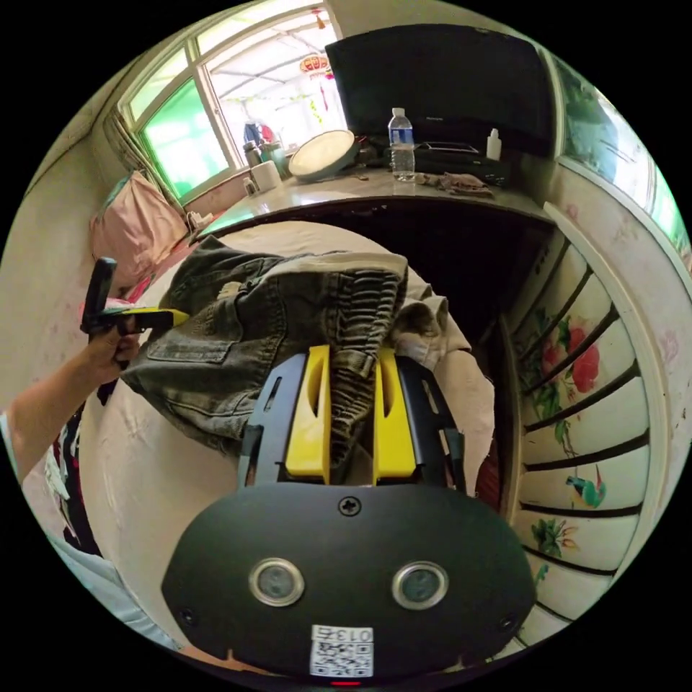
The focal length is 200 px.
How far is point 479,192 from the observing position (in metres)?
0.410

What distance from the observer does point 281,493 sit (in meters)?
0.046

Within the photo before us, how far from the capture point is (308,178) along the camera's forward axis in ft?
2.256

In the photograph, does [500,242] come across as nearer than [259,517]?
No

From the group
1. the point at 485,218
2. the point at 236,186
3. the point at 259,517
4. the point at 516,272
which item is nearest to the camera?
the point at 259,517

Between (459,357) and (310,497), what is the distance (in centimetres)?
23.9

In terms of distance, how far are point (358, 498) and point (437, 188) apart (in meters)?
0.728

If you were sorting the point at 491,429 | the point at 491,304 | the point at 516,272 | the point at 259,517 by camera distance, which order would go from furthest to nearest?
the point at 491,304 > the point at 516,272 > the point at 491,429 > the point at 259,517

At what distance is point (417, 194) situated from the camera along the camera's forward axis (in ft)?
1.471

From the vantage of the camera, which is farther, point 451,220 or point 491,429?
point 451,220

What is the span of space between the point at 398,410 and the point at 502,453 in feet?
3.212

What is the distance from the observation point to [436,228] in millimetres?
512

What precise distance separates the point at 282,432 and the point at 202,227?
162.6 centimetres

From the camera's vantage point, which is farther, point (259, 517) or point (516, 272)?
point (516, 272)

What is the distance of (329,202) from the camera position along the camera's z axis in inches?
20.12

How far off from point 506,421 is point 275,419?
0.994m

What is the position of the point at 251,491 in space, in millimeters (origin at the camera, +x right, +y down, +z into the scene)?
(-28, 41, 47)

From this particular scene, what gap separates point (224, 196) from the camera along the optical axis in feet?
3.494

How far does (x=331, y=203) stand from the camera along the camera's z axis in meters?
0.511

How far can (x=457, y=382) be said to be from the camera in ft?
0.686

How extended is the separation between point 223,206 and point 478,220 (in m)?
1.653

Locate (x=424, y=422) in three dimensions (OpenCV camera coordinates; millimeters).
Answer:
(31, 28, 73)

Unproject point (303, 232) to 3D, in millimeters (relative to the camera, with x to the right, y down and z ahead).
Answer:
(-116, -313, 474)
